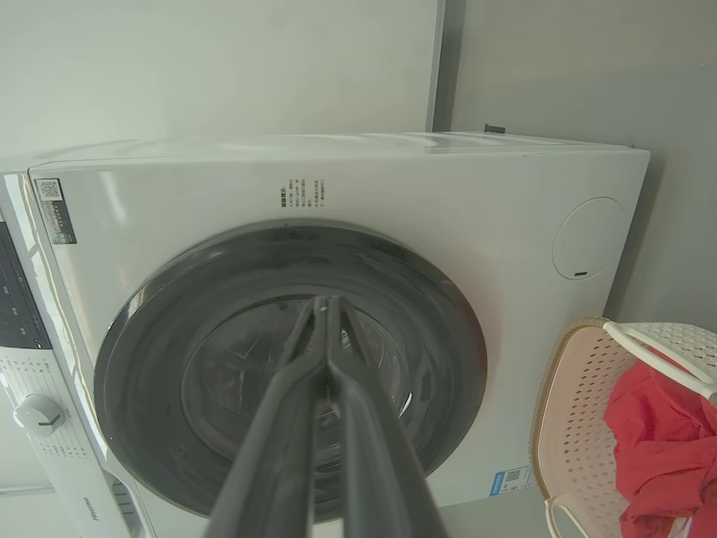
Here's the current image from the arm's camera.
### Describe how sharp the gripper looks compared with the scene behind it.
The gripper is blurrier than the background.

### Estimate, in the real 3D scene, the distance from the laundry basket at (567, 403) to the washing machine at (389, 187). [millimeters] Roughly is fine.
365 millimeters

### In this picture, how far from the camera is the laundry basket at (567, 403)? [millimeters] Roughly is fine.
478 millimeters

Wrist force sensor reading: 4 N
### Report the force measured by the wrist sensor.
4 N

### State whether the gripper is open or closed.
The gripper looks closed, with its fingertips together.

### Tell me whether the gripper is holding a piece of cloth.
No, it isn't.

